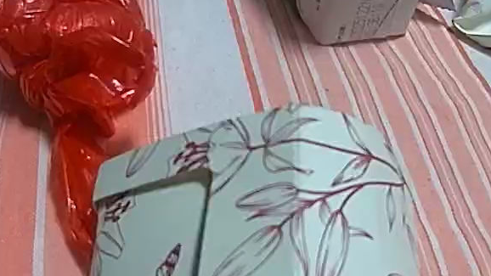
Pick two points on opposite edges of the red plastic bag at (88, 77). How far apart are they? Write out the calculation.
Real size ≈ 3.6 cm
Opposite edges: (32, 104), (154, 47)
Size in the image = √((154 - 32)² + (104 - 47)²) = 135 px
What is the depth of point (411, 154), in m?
0.14
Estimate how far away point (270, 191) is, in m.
0.08
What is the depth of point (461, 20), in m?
0.17
